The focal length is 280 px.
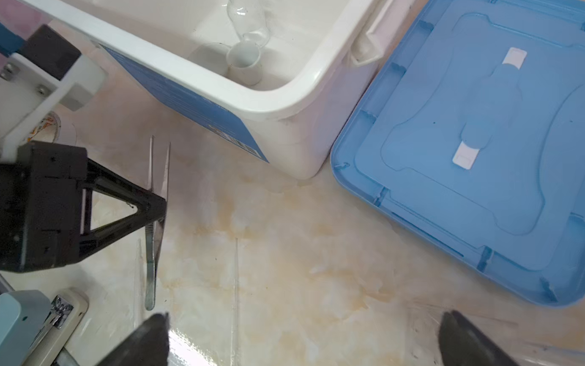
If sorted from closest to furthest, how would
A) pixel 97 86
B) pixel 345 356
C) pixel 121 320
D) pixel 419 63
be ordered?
pixel 97 86, pixel 345 356, pixel 121 320, pixel 419 63

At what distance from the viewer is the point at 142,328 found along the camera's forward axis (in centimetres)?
8.8

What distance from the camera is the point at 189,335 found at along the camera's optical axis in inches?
11.32

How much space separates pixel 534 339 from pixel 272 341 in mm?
222

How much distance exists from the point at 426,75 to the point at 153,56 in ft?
0.967

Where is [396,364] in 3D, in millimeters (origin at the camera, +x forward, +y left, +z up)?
(248, -89, -144)

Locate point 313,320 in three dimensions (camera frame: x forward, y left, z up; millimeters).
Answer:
(271, -20, -119)

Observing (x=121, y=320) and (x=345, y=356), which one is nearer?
(x=345, y=356)

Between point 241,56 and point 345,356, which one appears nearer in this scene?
point 345,356

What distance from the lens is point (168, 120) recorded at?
0.385 meters

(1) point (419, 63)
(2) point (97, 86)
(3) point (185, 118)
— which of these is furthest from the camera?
(3) point (185, 118)

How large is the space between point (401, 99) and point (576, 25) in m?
0.228

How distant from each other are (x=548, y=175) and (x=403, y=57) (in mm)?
196

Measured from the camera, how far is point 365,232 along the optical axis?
0.949ft

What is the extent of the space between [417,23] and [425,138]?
16.0 cm

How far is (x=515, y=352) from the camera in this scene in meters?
0.234

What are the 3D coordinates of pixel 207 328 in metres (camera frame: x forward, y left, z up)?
(0.287, 0.082, -0.131)

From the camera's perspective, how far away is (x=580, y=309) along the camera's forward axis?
23.5 cm

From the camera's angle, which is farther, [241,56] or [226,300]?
[241,56]

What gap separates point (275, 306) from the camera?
0.282 metres

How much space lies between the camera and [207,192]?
1.106 feet

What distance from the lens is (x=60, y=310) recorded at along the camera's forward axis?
30.7cm

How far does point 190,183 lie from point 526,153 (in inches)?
14.45
